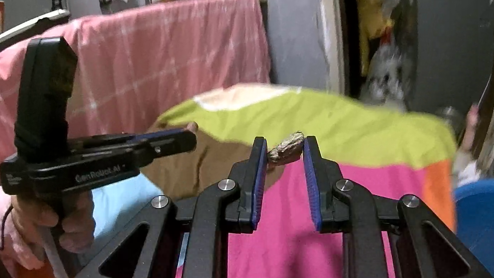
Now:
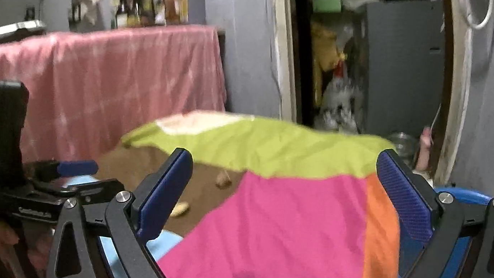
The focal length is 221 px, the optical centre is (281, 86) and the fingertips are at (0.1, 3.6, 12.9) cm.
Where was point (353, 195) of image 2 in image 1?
[409, 189]
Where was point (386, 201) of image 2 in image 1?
[445, 199]
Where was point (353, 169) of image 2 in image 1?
[410, 158]
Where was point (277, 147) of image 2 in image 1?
[326, 124]
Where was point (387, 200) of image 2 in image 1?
[447, 199]
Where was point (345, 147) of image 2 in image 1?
[401, 130]
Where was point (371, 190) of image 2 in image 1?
[429, 184]
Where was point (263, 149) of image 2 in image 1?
[311, 127]
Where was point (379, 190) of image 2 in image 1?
[438, 186]
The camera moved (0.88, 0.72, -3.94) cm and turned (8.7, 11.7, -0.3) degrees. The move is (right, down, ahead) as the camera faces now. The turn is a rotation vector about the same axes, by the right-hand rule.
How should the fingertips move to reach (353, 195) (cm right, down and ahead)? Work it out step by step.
Same point in image 1: (409, 189)
Lens distortion: too large to triangulate
Depth ≈ 21.5 cm
Right of the camera ≈ 8.1 cm
Down from the camera ≈ 12.2 cm
Offset = (right, down, depth) − fingertips = (8.1, 12.2, 21.5) − (0.1, 3.6, 12.9) = (8.0, 8.6, 8.6) cm
Between the fingers? no
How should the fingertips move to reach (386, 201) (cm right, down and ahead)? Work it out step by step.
Same point in image 1: (445, 199)
Lens distortion: too large to triangulate
Depth ≈ 18.8 cm
Right of the camera ≈ 11.0 cm
Down from the camera ≈ 12.0 cm
Offset = (right, down, depth) − fingertips = (11.0, 12.0, 18.8) − (0.1, 3.6, 12.9) = (10.9, 8.4, 5.9) cm
Between the fingers? no
